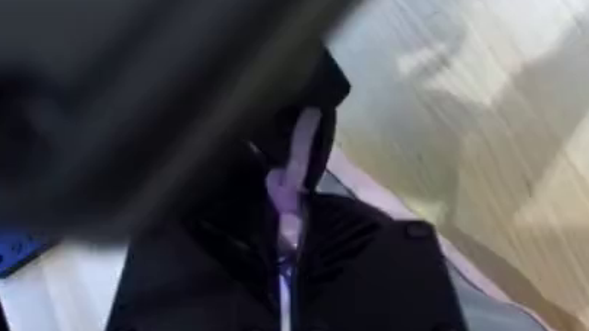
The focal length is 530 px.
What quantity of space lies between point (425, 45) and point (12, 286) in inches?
12.54

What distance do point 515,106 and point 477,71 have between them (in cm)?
2.7

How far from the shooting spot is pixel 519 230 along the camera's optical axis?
27.1 centimetres

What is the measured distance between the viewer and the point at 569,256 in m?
0.263

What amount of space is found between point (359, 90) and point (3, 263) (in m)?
0.269

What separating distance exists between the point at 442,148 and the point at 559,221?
66mm

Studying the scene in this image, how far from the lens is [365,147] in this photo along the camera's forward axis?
0.300 meters

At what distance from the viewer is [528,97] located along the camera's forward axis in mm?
275

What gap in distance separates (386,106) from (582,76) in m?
0.098

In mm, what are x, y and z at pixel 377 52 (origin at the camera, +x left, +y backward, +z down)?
(-47, -303, -64)

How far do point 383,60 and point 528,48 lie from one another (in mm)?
75

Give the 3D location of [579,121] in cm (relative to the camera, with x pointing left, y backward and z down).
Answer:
(-14.1, -26.7, -2.2)

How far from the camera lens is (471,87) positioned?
0.285 metres

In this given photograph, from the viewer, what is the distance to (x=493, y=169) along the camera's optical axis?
10.93 inches

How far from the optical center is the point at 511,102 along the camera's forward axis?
0.278 meters

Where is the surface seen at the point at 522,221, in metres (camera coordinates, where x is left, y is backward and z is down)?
(-0.114, -0.271, 0.028)

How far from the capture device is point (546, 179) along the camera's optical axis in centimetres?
26.9

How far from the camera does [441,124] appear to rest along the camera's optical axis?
11.34 inches
